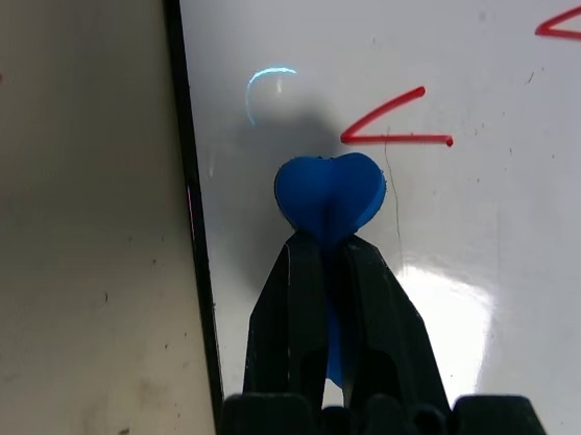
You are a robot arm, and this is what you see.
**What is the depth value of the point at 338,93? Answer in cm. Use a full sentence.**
The camera is separated from the point at 338,93 by 14.2 centimeters.

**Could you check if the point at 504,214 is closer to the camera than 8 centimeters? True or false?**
false

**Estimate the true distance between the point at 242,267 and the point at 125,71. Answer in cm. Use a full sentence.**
The segment joining the point at 242,267 and the point at 125,71 has a length of 7.5 centimeters.

